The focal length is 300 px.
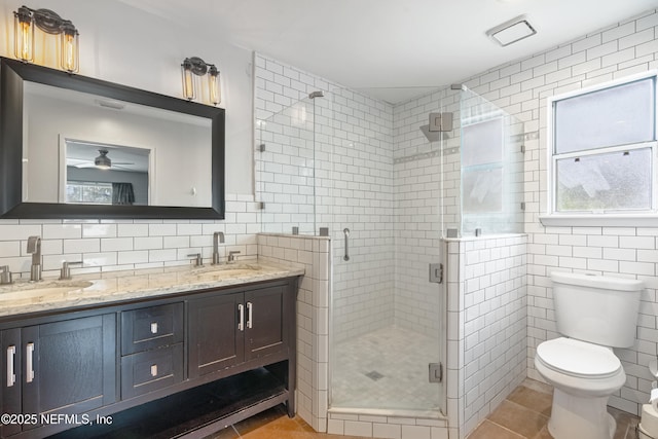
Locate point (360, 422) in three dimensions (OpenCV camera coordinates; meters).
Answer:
(0.19, 1.23, 1.83)

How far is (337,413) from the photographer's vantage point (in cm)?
185

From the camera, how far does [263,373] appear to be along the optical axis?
219cm

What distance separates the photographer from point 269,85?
262 centimetres

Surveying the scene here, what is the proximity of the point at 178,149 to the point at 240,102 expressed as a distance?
0.65 metres

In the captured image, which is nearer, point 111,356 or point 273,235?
point 111,356

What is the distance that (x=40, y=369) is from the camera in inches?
49.0

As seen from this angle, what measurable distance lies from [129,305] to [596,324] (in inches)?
110

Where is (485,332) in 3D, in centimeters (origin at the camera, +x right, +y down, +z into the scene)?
(105, 76, 202)

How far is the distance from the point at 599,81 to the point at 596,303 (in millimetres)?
1567

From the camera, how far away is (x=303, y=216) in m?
2.25

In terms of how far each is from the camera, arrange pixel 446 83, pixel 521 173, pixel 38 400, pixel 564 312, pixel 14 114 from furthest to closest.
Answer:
pixel 446 83 > pixel 521 173 > pixel 564 312 > pixel 14 114 > pixel 38 400

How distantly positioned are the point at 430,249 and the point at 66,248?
238 cm

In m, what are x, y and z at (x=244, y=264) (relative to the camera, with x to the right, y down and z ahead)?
(-0.65, 0.35, 2.32)

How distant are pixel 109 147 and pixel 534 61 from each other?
325 cm

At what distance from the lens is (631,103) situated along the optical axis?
2.07 meters

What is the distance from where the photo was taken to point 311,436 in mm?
1802

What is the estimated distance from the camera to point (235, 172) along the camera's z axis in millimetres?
2445

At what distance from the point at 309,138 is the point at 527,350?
250cm

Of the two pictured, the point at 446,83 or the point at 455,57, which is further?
the point at 446,83

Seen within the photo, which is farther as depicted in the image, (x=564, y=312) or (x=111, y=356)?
(x=564, y=312)

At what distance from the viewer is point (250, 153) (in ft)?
8.27

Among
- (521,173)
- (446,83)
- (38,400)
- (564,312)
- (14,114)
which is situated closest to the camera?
(38,400)
